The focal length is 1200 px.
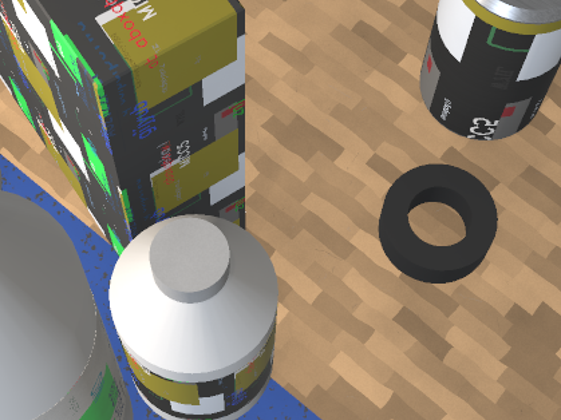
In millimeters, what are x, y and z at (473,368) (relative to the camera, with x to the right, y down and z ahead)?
(94, 77, 578)

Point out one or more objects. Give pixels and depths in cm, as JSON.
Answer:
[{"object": "box", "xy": [114, 58], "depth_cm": 39.7}, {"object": "can", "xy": [506, 20], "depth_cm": 51.9}, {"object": "bottle", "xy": [196, 319], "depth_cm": 46.1}]

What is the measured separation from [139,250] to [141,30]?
0.111m

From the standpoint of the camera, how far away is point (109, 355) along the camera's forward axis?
466 mm

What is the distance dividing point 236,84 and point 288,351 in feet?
0.570

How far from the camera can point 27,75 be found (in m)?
0.530

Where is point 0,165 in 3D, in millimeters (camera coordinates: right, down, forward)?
(-143, -23, 615)

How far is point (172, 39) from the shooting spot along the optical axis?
400 millimetres

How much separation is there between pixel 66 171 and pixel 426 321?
7.61 inches

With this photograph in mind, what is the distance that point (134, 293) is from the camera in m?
0.472

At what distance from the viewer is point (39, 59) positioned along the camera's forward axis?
47.1cm

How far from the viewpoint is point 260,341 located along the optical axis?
0.480 m

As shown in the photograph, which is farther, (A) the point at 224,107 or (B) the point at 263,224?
(B) the point at 263,224

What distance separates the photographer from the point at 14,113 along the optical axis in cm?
62.5

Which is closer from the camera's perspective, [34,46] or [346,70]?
[34,46]

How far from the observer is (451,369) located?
1.894ft

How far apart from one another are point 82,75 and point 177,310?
0.343 feet
